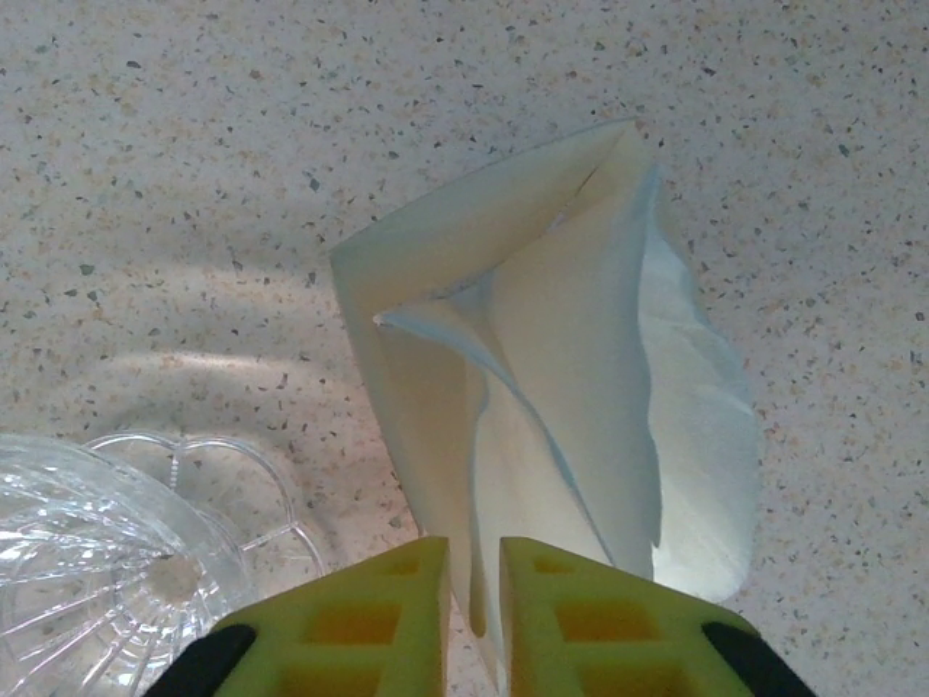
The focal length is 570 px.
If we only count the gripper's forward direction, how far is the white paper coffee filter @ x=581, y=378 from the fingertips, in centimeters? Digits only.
9.8
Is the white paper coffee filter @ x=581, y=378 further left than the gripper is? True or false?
false
